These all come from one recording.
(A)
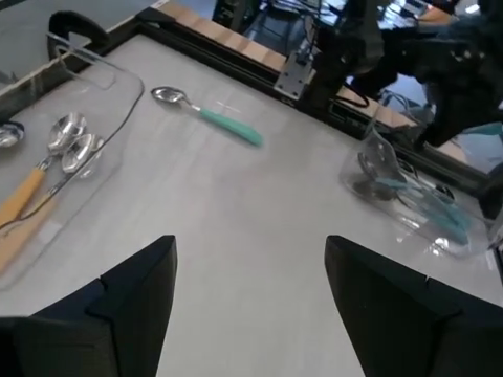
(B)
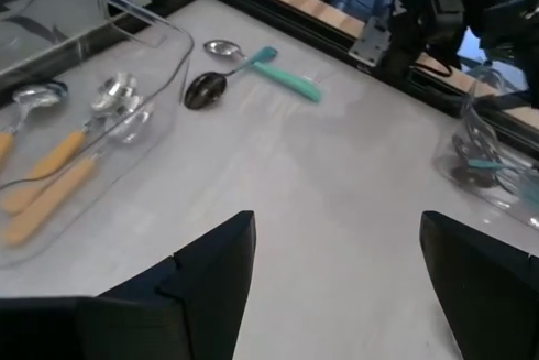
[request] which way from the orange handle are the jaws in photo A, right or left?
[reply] right
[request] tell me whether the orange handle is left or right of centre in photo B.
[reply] left
